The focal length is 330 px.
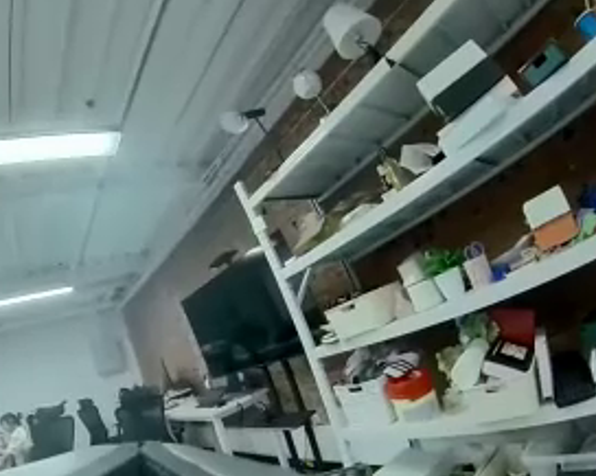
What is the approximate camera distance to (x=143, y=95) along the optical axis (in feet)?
6.471

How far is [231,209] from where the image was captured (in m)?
2.914

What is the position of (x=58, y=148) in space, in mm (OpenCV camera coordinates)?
(-1229, -541, 1435)

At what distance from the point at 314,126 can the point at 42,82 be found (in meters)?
1.704

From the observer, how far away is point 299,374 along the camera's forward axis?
2575mm

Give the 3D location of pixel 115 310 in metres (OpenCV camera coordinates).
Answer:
(-2.928, 1.192, 4.751)

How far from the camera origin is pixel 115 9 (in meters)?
1.363

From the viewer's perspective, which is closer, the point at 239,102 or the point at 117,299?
the point at 239,102

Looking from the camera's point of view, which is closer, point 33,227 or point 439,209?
point 439,209

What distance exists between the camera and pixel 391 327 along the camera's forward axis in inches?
53.61

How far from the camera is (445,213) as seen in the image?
181.7 cm

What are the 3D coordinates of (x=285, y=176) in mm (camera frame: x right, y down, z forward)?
(-51, -299, 1679)

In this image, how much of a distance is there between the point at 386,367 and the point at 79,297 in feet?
14.605

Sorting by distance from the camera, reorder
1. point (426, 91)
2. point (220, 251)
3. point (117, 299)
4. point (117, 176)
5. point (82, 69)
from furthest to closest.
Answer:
point (117, 299) > point (220, 251) > point (117, 176) > point (82, 69) > point (426, 91)

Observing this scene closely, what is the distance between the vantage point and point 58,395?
3565 mm

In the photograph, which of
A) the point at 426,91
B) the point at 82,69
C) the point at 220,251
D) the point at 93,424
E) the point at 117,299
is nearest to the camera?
the point at 426,91

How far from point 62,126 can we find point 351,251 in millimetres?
1950

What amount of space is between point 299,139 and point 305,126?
0.330ft

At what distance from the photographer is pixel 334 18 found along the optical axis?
4.475 ft

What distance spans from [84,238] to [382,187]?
9.786ft

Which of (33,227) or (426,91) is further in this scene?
(33,227)

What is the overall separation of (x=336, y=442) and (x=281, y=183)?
1.925 meters

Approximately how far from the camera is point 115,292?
454.7cm
